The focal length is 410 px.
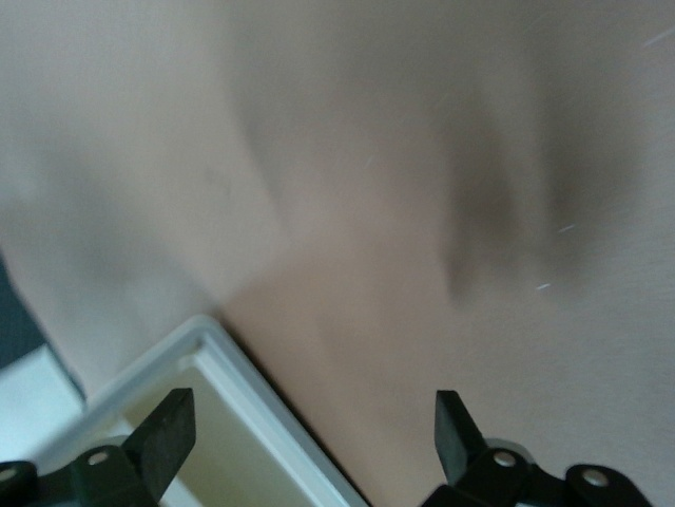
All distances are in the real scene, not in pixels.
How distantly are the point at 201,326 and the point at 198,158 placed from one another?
120 millimetres

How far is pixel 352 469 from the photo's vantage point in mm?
303

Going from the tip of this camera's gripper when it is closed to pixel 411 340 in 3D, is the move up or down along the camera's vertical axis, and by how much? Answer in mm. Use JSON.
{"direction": "up", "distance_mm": 21}

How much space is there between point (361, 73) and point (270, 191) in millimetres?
80

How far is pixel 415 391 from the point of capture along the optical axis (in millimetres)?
223

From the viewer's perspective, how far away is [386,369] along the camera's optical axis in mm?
227

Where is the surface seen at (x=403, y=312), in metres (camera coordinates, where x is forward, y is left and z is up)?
(0.200, -0.031, -0.026)

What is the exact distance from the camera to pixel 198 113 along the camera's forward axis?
21.2cm

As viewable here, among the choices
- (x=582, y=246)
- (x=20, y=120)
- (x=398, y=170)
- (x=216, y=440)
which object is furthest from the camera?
(x=20, y=120)

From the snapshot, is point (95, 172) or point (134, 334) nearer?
point (95, 172)

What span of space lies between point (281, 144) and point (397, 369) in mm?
132

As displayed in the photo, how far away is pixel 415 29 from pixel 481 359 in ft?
0.459

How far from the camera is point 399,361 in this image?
0.219 m

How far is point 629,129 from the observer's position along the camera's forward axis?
4.67 inches

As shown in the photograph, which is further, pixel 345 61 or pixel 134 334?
pixel 134 334

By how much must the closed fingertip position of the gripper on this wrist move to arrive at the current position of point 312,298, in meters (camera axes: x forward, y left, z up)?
(0.068, 0.006, 0.039)

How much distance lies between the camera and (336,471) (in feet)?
1.008

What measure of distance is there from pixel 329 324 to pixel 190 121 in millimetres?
135

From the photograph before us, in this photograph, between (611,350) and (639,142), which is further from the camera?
(611,350)

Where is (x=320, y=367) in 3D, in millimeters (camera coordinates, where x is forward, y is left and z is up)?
(261, 13, -69)

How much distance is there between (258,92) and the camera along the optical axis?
18.5 centimetres

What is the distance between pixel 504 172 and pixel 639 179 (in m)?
0.039

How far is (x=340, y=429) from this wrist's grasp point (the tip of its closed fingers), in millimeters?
133

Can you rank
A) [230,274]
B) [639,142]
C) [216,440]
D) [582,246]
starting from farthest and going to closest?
[216,440] > [230,274] > [582,246] > [639,142]

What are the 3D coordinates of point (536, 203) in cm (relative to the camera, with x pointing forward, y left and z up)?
(14.2, -6.8, 1.9)

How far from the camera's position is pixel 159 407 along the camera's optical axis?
5.26 inches

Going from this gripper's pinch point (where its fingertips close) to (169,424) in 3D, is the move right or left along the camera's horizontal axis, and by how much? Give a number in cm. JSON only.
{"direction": "left", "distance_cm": 4.5}
